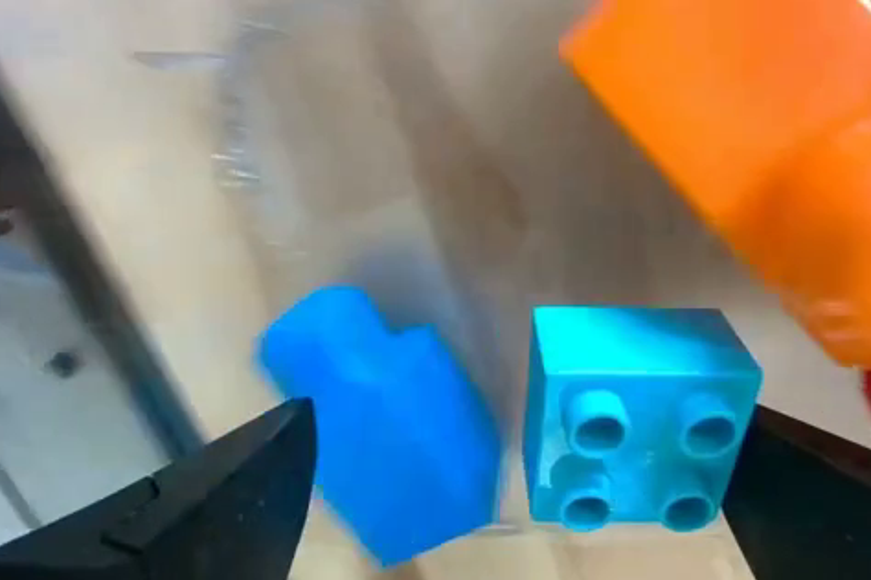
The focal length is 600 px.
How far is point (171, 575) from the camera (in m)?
0.06
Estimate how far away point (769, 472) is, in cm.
8.8
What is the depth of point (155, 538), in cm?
6.0
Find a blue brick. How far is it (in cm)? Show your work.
Location: (407, 467)
Opposite edges: (328, 288), (446, 541)
Apparent size = sqrt((446 - 328)^2 + (541 - 288)^2) = 279 px
True size ≈ 6.1 cm
Depth = focal length * true size / apparent size = 600 * 6.1 / 279 = 13.1 cm
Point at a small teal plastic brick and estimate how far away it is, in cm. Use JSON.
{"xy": [644, 375], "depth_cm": 8.3}
